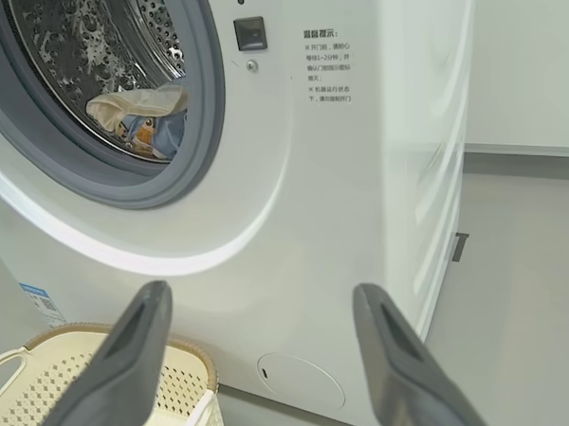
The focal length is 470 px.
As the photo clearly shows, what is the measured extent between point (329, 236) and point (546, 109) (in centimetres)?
64.5

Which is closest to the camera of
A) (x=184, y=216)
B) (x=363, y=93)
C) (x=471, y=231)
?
(x=363, y=93)

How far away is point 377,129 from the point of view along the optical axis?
0.303 meters

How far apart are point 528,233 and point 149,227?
0.633 m

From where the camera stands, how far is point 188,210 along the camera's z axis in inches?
17.23

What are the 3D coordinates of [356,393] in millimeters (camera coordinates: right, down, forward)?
(72, 186, 477)

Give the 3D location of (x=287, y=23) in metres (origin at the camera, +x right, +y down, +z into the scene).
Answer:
(0.001, -0.111, 0.285)

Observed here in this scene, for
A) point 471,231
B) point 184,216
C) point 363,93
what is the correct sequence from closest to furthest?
1. point 363,93
2. point 184,216
3. point 471,231

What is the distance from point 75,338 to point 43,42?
35.8 centimetres

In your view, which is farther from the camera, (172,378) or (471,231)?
(471,231)

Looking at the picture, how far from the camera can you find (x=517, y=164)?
0.987 metres

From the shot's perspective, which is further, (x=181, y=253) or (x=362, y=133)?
(x=181, y=253)

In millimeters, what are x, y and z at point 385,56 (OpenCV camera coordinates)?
(57, -90, 282)

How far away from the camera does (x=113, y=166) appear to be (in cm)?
50.2

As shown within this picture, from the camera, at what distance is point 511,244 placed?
0.791 m

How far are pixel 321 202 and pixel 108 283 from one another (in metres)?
0.314

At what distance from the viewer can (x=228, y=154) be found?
381 millimetres

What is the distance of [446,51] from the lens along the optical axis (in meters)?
0.464

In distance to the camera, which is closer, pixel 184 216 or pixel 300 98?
pixel 300 98

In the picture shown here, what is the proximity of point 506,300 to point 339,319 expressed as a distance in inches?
15.00

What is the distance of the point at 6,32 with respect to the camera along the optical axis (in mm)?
474

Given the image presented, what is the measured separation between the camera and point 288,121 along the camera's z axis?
0.323m

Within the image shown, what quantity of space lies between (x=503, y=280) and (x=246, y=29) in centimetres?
58.1
